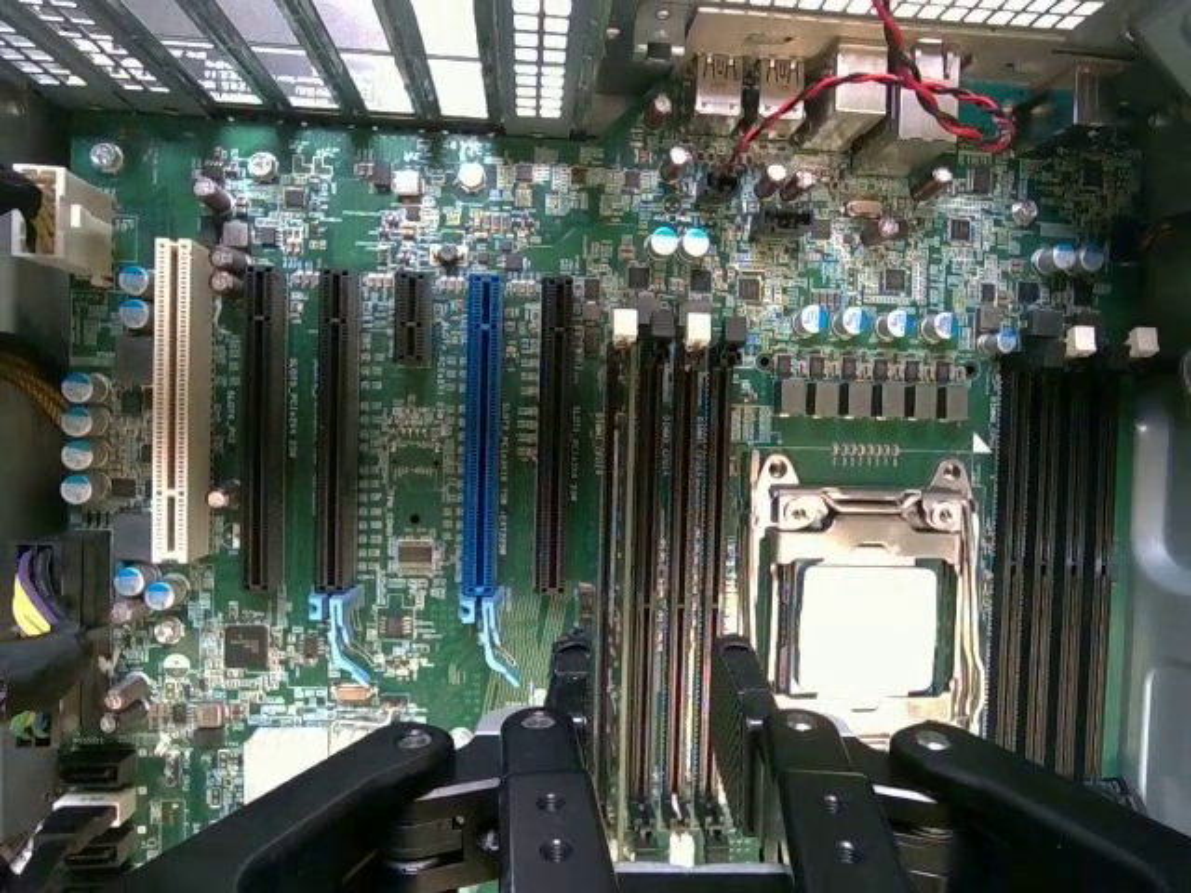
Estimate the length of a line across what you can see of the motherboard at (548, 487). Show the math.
Actual size ≈ 27.5 cm
Opposite edges: (64, 486), (1003, 489)
Size in the image = √((1003 − 64)² + (489 − 486)²) = 939 px
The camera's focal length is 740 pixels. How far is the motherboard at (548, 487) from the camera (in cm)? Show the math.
Depth = focal length × actual size ÷ size in the image = 740 × 27.5 ÷ 939 = 21.7 cm
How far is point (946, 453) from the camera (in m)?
0.227
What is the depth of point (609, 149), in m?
0.215
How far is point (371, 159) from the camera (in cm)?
20.9
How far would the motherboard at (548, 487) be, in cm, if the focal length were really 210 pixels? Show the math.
Depth = focal length × actual size ÷ size in the image = 210 × 27.5 ÷ 939 = 6.2 cm
